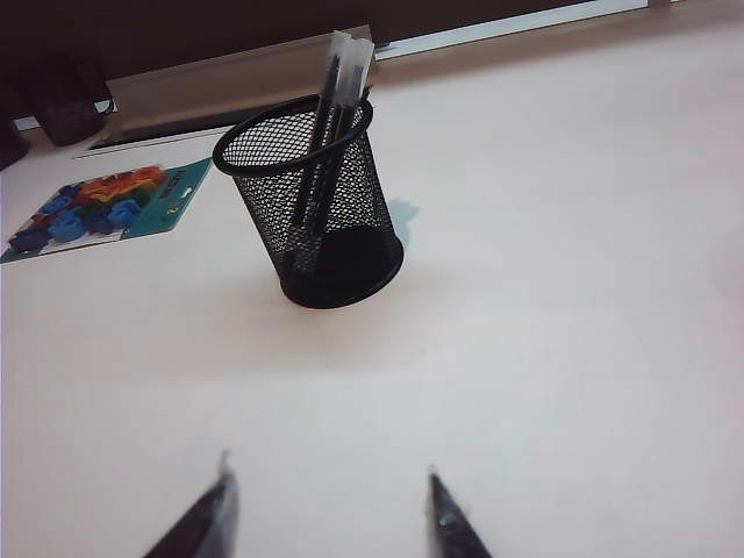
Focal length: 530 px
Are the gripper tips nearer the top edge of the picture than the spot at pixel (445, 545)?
Yes
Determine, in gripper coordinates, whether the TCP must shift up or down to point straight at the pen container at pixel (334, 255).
Down
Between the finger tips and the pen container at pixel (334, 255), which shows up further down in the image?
The finger tips
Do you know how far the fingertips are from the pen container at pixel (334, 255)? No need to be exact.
About 213 millimeters
